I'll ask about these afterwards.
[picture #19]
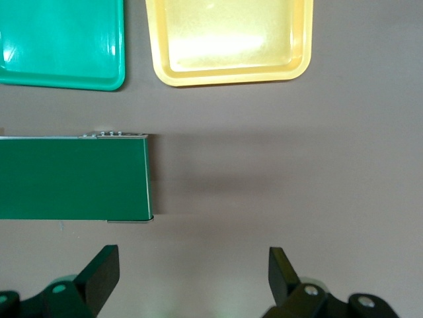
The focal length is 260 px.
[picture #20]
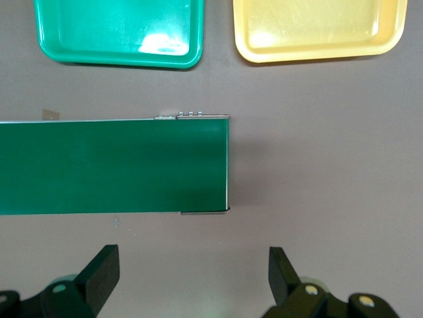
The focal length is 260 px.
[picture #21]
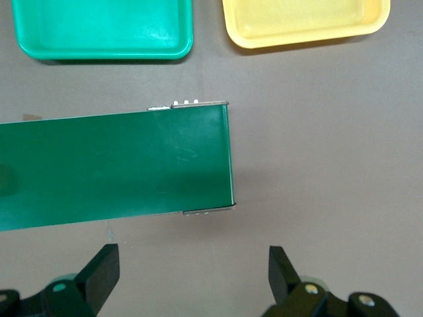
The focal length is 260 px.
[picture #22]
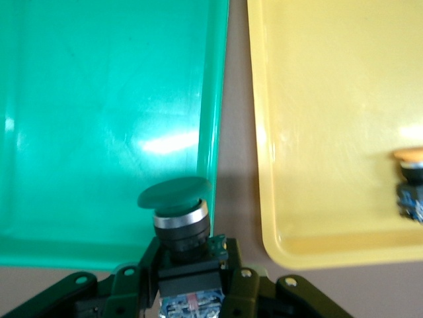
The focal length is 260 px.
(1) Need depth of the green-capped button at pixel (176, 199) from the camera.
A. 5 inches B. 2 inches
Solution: A. 5 inches
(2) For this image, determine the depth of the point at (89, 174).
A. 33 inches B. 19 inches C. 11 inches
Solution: C. 11 inches
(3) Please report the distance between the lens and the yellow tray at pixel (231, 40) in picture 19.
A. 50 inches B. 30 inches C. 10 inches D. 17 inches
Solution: D. 17 inches
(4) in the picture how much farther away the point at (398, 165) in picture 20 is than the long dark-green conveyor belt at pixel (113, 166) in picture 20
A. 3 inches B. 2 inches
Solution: A. 3 inches
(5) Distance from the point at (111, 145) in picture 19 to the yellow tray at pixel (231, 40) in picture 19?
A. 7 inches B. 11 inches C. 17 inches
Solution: B. 11 inches
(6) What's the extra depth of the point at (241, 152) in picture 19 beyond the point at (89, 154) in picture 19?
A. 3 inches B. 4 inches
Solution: A. 3 inches
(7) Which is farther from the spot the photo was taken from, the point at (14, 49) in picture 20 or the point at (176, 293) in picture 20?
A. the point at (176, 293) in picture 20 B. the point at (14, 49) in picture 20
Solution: A. the point at (176, 293) in picture 20
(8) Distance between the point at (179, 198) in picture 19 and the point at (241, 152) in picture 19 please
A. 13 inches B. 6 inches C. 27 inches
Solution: B. 6 inches
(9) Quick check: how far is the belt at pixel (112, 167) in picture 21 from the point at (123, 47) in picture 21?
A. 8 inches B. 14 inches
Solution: A. 8 inches
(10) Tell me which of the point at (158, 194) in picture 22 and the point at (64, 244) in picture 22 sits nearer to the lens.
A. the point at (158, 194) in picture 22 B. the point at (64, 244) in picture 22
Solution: A. the point at (158, 194) in picture 22
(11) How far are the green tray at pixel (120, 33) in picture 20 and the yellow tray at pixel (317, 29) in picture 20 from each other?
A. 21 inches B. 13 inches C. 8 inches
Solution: B. 13 inches
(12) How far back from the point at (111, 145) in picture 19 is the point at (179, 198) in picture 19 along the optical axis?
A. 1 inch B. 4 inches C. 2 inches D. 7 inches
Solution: B. 4 inches
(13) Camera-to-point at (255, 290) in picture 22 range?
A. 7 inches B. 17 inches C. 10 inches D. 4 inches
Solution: D. 4 inches
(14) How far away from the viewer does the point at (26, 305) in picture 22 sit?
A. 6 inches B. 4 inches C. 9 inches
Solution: B. 4 inches
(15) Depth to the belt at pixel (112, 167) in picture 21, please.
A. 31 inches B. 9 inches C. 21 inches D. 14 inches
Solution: D. 14 inches
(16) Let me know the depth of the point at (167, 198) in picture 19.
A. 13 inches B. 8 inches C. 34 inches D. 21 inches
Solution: D. 21 inches
